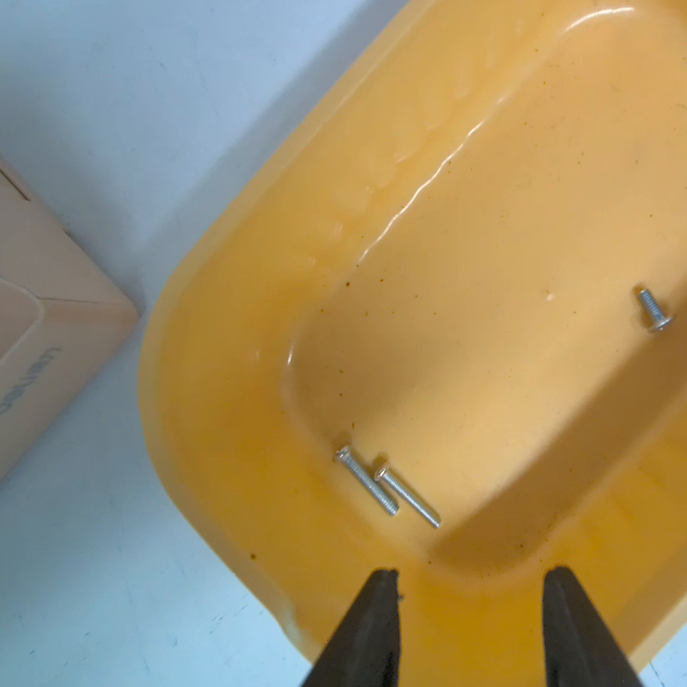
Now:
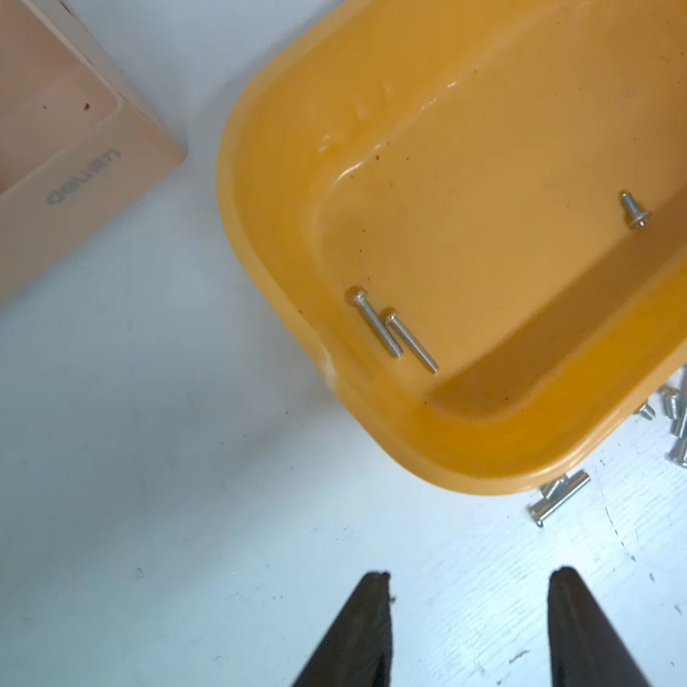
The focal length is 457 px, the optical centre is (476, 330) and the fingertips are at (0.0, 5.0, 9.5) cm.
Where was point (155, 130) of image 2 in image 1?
[94, 306]
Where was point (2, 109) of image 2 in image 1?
out of view
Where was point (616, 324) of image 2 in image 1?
[644, 447]
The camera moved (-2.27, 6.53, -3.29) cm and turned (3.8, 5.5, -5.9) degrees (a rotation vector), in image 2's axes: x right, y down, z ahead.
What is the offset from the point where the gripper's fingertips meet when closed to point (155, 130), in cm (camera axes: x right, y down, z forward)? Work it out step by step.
In image 1: (94, 306)
Lens distortion: small
Corrected for the turn = (94, 306) rotated by (-3.8, -5.5, 5.9) degrees = (18, 291)
Disparity in y = 291 - 130 = 161 px
Pixels from centre = 291 - 330 = -39 px
Depth = (focal length × move down - pixels from centre × move ahead) / disparity = (457 × 6.53 - (-39) × (-3.29)) / 161 = (2984.21 - 128.31) / 161 = 2855.9 / 161 = 17.7 cm
Right of the camera ≈ -12.5 cm
Down from the camera ≈ -7.3 cm
Offset = (right, down, depth) - fingertips = (-12.5, -7.3, 17.7) - (0.0, 5.0, 9.5) = (-12.5, -12.3, 8.2) cm
Is that point where the fingertips would close? no
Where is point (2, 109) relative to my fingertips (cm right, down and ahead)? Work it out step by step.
In image 1: out of view, so can't triangulate
Estimated depth ≈ 19.8 cm
Right of the camera ≈ -20.6 cm
Down from the camera ≈ -9.0 cm
Offset = (right, down, depth) - fingertips = (-20.6, -9.0, 19.8) - (0.0, 5.0, 9.5) = (-20.6, -14.0, 10.3) cm
Is that point where the fingertips would close? no
